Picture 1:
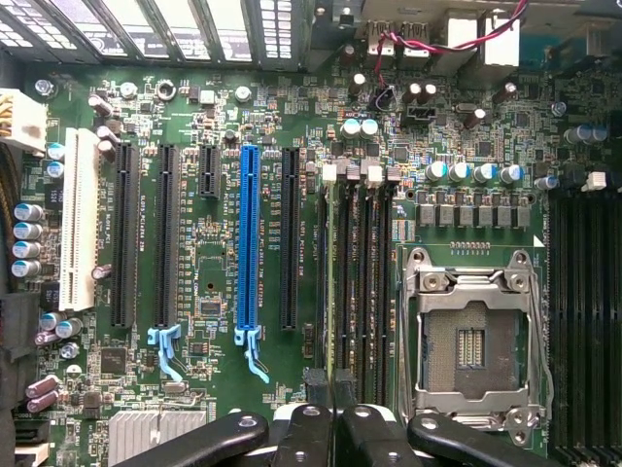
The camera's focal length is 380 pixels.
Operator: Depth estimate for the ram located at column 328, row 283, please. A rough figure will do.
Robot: 20 centimetres
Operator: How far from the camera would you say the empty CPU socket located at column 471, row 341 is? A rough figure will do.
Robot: 20 centimetres
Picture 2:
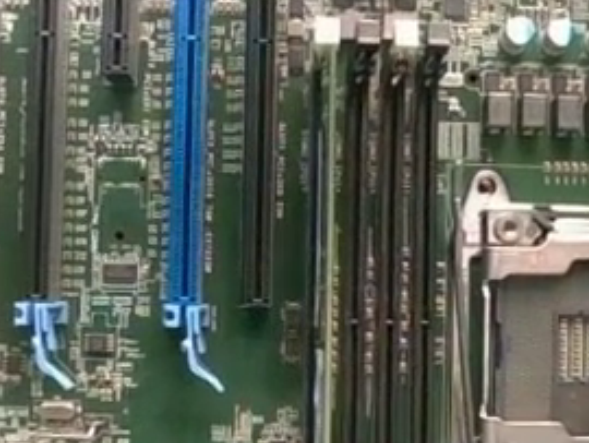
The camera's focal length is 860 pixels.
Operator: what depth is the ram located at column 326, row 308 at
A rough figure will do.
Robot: 25 centimetres
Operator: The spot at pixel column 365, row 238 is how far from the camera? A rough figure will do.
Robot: 25 centimetres
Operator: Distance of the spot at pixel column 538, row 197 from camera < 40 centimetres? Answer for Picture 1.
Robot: yep
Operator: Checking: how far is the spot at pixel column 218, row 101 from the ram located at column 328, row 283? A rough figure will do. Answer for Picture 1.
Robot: 11 centimetres
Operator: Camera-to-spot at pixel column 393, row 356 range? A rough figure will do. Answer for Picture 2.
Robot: 25 centimetres
